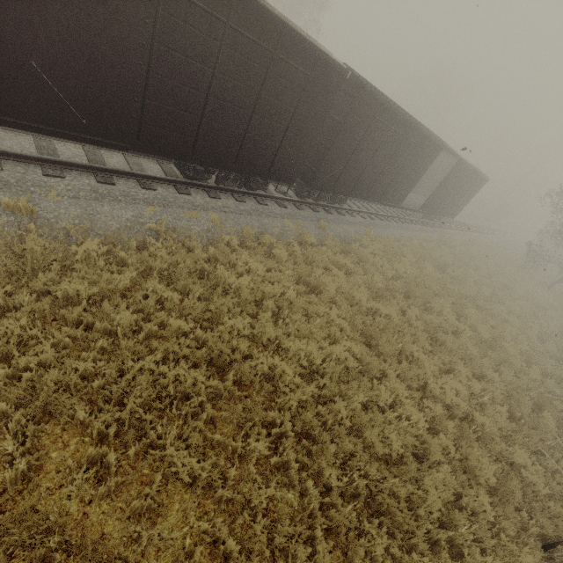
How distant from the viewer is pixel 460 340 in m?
10.4

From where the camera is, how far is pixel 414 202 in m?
19.7

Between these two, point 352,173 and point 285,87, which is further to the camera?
point 352,173

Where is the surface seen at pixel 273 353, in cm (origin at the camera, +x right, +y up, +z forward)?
(-19, -161, 633)

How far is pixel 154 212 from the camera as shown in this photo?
7.40 meters

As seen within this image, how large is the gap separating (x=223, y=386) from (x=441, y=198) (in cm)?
1965

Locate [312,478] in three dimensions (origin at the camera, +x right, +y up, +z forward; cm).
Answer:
(52, -325, 465)

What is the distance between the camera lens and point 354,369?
689cm

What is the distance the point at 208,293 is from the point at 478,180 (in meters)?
22.7

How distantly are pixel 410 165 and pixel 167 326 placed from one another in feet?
44.6

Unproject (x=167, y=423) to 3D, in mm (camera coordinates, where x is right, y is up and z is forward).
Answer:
(-1734, -2163, 4285)

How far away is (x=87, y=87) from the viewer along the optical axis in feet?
17.5

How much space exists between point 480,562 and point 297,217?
33.8 feet

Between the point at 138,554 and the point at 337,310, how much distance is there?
620 cm

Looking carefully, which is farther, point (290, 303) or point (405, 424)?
point (290, 303)

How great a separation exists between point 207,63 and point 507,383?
493 inches

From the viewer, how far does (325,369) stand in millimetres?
6211

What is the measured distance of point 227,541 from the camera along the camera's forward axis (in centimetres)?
342

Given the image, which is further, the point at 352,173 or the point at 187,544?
the point at 352,173

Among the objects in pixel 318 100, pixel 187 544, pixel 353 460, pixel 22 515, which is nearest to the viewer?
pixel 22 515

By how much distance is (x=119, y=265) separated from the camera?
6.23 metres

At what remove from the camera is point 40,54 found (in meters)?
4.73

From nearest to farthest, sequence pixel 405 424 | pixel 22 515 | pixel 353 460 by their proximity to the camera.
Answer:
1. pixel 22 515
2. pixel 353 460
3. pixel 405 424
